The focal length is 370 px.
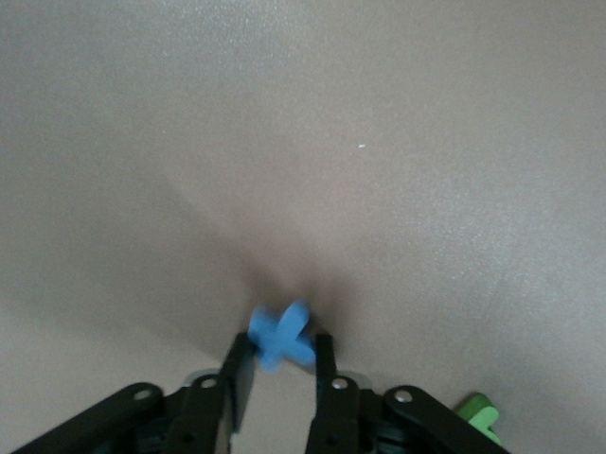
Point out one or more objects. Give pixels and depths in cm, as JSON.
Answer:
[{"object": "blue letter", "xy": [281, 333], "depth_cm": 14.6}]

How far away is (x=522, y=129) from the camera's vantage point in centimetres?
13.5

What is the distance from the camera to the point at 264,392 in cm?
16.0

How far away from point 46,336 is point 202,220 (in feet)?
0.282

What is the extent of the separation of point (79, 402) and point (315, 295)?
117 mm

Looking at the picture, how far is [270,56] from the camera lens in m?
0.130

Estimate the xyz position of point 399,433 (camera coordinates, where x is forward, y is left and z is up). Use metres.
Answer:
(0.104, -0.027, -0.058)

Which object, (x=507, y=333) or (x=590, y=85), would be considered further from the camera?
(x=507, y=333)

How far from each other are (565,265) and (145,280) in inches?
6.69

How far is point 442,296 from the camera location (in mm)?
149

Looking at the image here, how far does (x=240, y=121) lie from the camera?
5.33 inches

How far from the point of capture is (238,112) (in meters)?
0.135

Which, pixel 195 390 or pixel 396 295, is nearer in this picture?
pixel 195 390

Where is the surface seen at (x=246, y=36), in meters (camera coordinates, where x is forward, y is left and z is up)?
(0.129, 0.021, 0.069)

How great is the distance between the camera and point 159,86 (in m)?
0.133

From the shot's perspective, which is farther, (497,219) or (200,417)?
(497,219)

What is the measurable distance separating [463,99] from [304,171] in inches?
2.50

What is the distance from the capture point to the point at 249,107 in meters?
0.134
